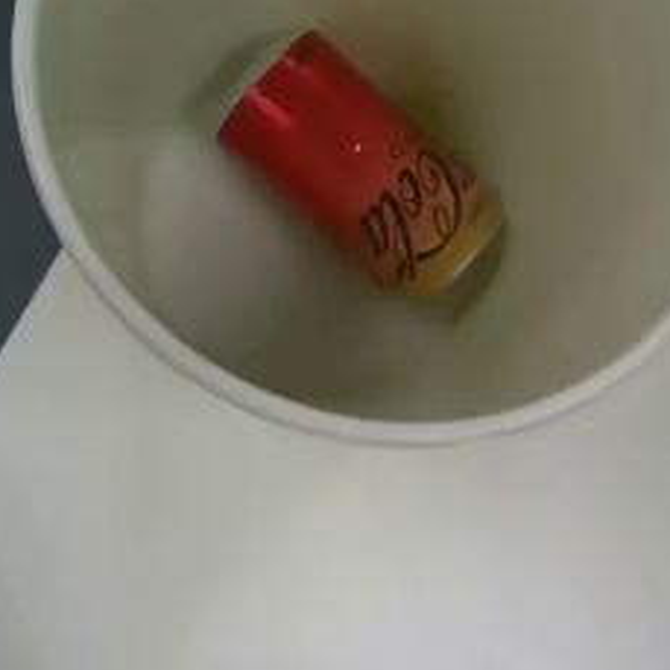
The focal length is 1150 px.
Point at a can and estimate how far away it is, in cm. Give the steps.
Pixel: (364, 174)
Opposite edges: (257, 79), (467, 270)
Size in pixels = √((467 - 257)² + (270 - 79)²) = 284 px
Physical size ≈ 11.8 cm
Distance = focal length · physical size / size in pixels = 1150 · 11.8 / 284 = 47.8 cm
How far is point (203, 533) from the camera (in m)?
0.510
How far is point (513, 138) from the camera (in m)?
0.486
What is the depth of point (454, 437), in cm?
29.8
